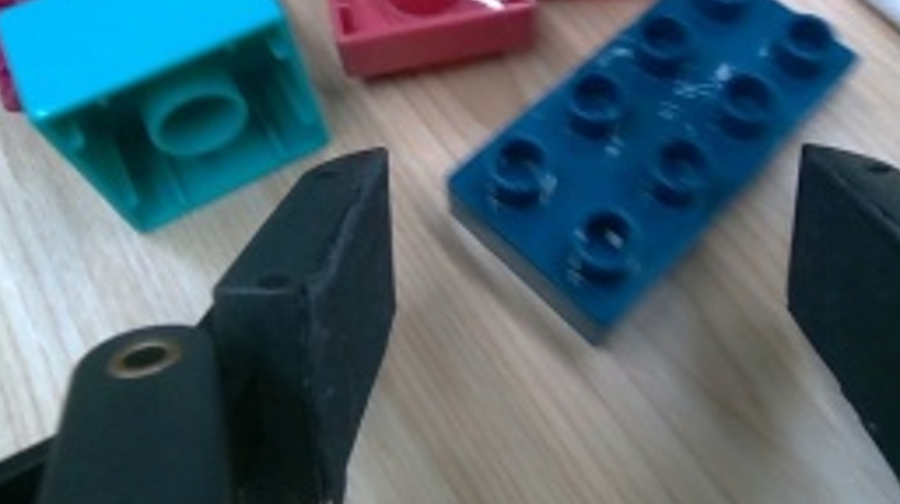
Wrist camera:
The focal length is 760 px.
What depth would a depth sensor at the camera report for the blue brick at (590,190) in millimeters?

about 109 mm

how wide would u say the blue brick at (590,190) is
In millimeters, please.

about 29 mm

